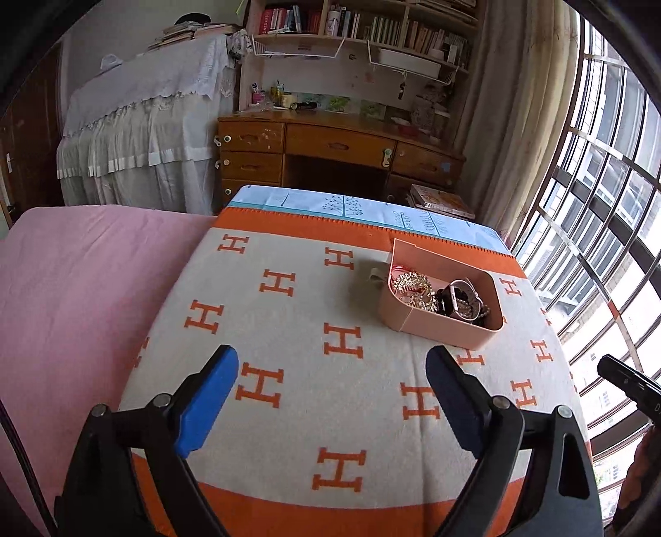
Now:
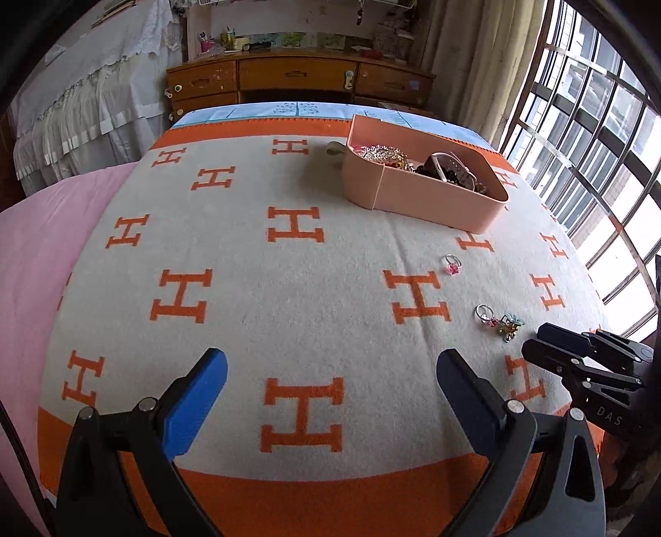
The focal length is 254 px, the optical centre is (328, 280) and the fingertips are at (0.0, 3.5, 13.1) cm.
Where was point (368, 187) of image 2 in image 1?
[398, 319]
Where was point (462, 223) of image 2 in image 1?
[463, 344]
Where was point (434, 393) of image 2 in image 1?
[421, 463]
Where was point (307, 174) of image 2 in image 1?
[353, 291]
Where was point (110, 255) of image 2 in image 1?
[190, 335]
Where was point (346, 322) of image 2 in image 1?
[372, 416]
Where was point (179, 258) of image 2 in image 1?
[255, 354]
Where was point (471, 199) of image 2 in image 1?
[473, 330]
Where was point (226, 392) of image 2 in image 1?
[293, 453]
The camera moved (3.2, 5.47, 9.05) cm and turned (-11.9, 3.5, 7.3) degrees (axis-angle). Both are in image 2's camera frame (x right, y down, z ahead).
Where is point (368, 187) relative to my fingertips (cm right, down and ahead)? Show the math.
Match in image 1: (398, 319)
Lens distortion: too large to triangulate
Depth: about 21.1 cm
Right of the camera: about 3.5 cm
Down from the camera: about -8.1 cm
Offset = (right, down, depth) - fingertips = (3.5, -8.1, 21.1) - (0.0, 3.5, 13.1) = (3.5, -11.6, 8.0) cm
If I closed now, would that point be between the fingertips? no
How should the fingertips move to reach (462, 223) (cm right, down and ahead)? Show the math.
Match in image 1: (463, 344)
Lens distortion: too large to triangulate
Depth: about 22.3 cm
Right of the camera: about 13.3 cm
Down from the camera: about -5.6 cm
Offset = (right, down, depth) - fingertips = (13.3, -5.6, 22.3) - (0.0, 3.5, 13.1) = (13.3, -9.1, 9.2) cm
If I closed now, would that point be between the fingertips? no
